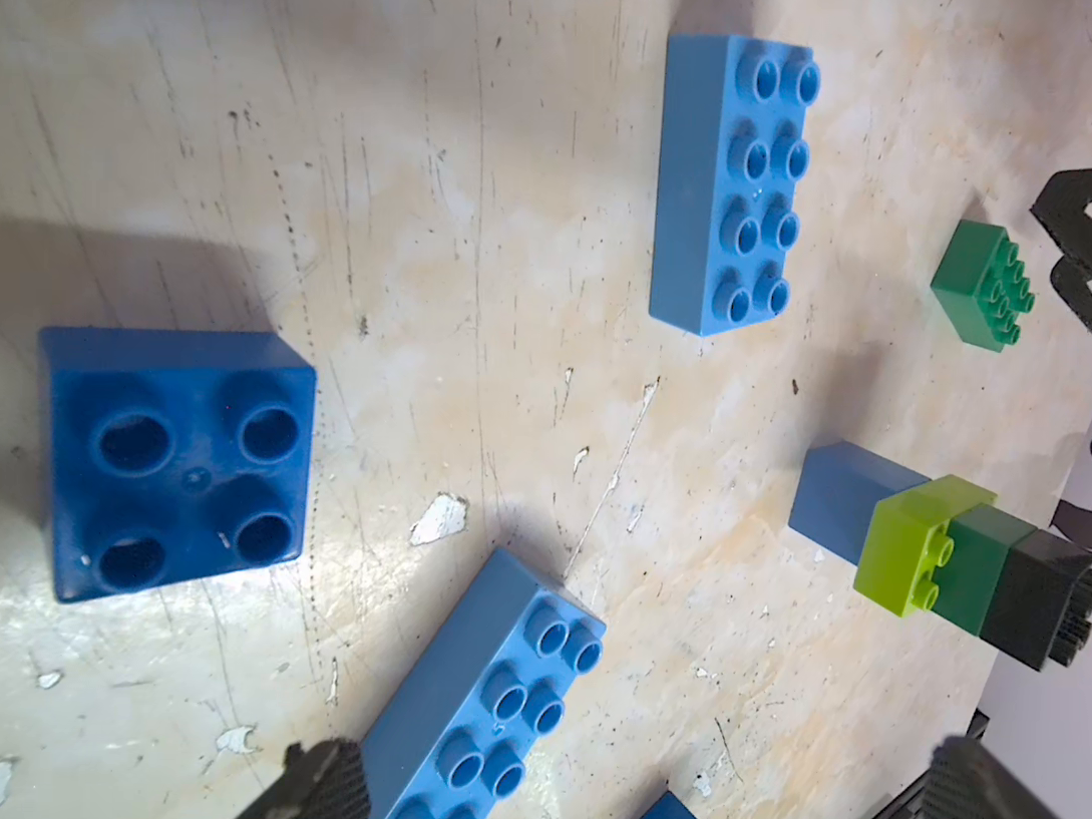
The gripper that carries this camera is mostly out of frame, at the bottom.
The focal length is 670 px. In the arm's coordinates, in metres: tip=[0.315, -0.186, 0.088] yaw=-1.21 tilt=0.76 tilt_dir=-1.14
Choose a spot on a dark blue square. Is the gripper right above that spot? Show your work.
Dark blue square: pixel (176, 458)
Where the gripper would land: (396, 542)
Gap right in the picture ≈ -0.036 m
Gap up in the picture ≈ 0.041 m
Picture right, in the arm's axes = (cos(yaw), sin(yaw)) = (cos(-1.21), sin(-1.21)) = (0.353, -0.936)
Picture up, in the arm's axes = (-sin(yaw), cos(yaw)) = (0.936, 0.353)
Move = gap right · picture right + gap up · picture up = -0.036 · (0.353, -0.936) + 0.041 · (0.936, 0.353) = (0.026, 0.048) m
Goal = tip + move = (0.315, -0.186) + (0.026, 0.048) = (0.341, -0.138) m
Length of the move = √(0.026² + 0.048²) = 0.055 m
Lined up (within 0.02 m)? 0.055 ≥ 0.02, so no
